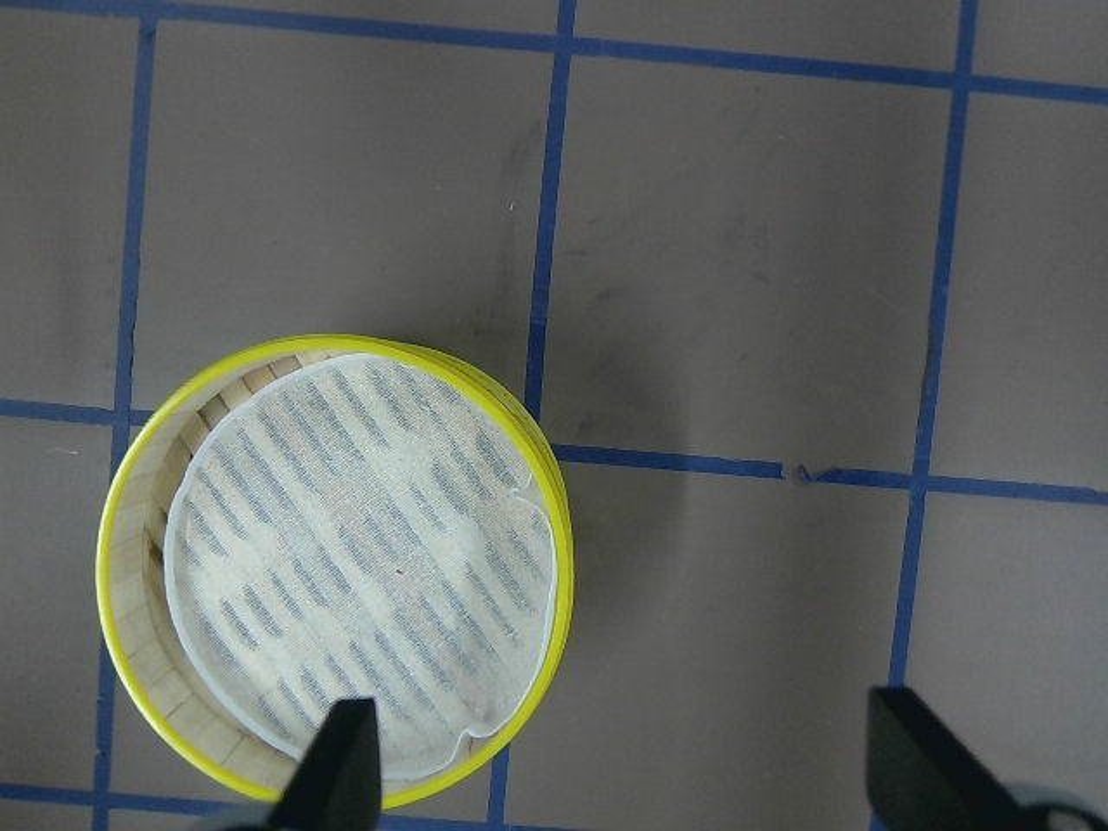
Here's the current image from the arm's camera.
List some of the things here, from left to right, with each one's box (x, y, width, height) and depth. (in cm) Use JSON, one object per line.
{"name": "round yellow-rimmed basket", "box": [97, 334, 476, 474], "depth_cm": 38.5}
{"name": "white striped cloth", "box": [164, 355, 392, 426], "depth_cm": 40.0}

